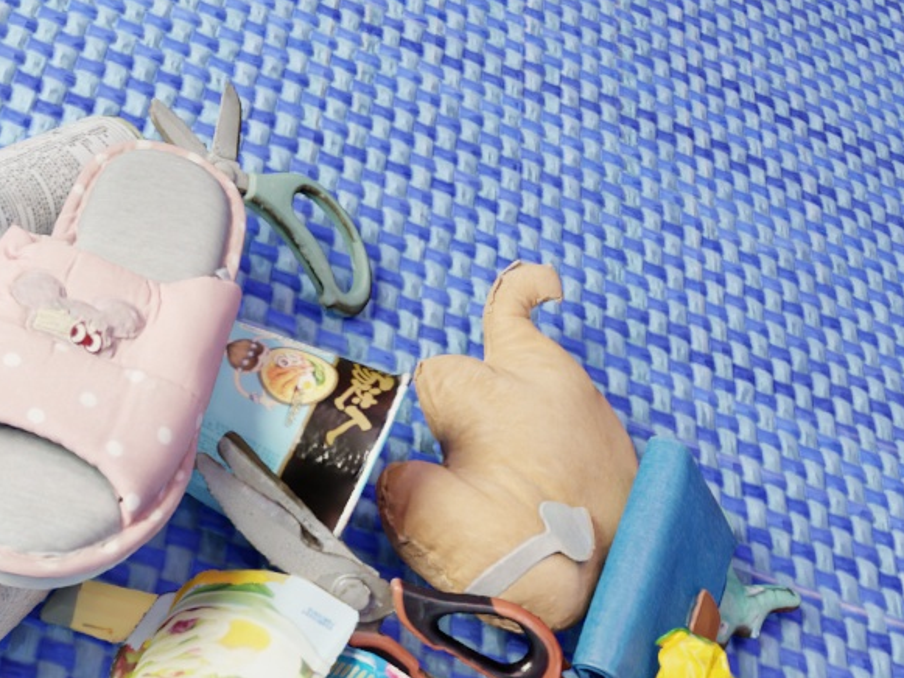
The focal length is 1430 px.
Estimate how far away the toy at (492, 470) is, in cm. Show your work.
Opposite edges: (551, 266), (438, 590)
True size ≈ 18.3 cm
Apparent size = √((551 - 438)² + (590 - 266)²) = 343 px
Depth = focal length × true size / apparent size = 1430 × 18.3 / 343 = 76.3 cm
